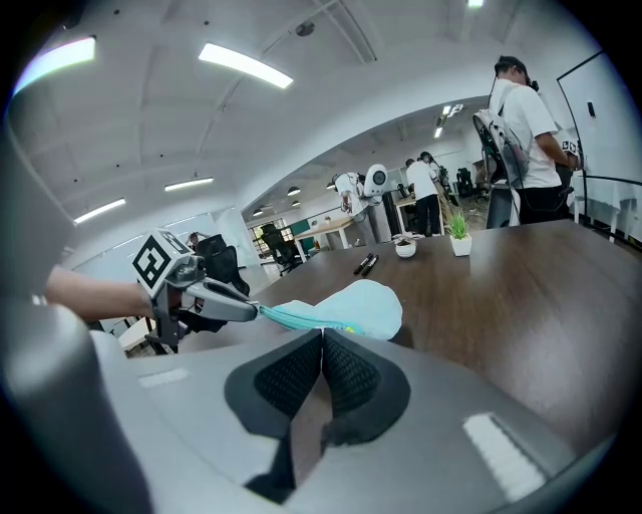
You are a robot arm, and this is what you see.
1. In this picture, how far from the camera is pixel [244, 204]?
453.6 cm
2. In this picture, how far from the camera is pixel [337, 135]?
237.3 cm
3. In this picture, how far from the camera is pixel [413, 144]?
370.8 cm
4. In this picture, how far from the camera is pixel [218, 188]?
411.5 cm
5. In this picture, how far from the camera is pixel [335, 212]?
301.0 cm
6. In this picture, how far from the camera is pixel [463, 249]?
31.4 cm
